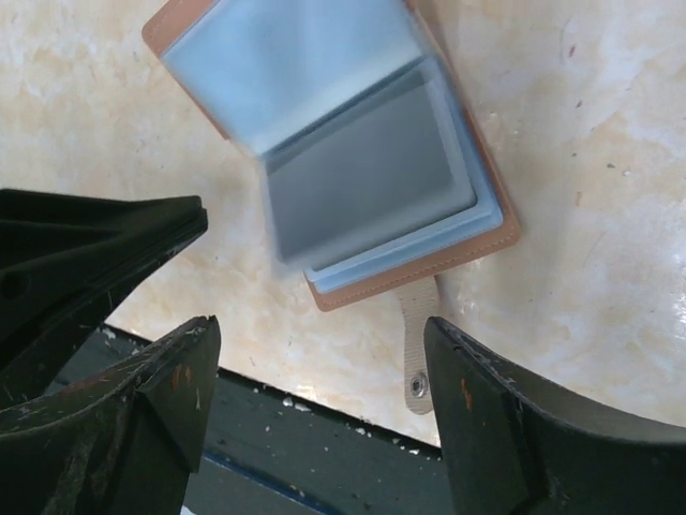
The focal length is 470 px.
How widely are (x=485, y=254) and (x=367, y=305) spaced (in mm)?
63

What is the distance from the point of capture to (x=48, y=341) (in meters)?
0.15

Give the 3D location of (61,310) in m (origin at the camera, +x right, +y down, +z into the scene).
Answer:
(-0.093, 0.018, 0.150)

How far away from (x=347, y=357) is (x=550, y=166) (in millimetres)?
131

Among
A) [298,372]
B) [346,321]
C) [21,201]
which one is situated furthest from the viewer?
[298,372]

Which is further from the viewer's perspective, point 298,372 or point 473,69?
point 298,372

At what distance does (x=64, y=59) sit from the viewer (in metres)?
0.28

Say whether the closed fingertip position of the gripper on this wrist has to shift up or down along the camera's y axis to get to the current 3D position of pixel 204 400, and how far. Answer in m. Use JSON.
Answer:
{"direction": "down", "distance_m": 0.019}

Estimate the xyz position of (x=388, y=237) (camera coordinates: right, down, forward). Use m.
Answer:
(0.020, -0.009, 0.202)

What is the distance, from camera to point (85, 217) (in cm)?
18.1

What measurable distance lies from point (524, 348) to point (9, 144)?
0.37 m

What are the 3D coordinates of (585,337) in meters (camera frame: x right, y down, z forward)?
(0.097, 0.032, 0.187)

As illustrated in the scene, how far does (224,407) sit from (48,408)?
0.744ft

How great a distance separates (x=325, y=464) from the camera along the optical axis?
10.29 inches

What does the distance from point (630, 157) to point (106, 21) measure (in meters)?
0.28

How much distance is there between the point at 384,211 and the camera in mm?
199

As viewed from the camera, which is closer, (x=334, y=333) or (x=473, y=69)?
(x=473, y=69)

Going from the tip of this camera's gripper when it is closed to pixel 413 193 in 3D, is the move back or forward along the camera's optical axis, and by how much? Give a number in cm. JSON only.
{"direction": "forward", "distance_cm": 4.3}

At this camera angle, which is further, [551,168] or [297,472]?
[297,472]

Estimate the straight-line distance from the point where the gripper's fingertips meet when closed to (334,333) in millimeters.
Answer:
94

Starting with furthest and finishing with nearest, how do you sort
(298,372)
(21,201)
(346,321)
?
1. (298,372)
2. (346,321)
3. (21,201)

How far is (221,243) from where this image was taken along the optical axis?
0.26 meters

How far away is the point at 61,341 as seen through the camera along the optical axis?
150 mm

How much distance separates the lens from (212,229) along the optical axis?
0.26m

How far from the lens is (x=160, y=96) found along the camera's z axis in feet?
0.84

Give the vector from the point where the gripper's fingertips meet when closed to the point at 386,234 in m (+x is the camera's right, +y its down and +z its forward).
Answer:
(0.027, -0.031, 0.054)

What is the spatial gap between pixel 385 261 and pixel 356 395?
79 millimetres
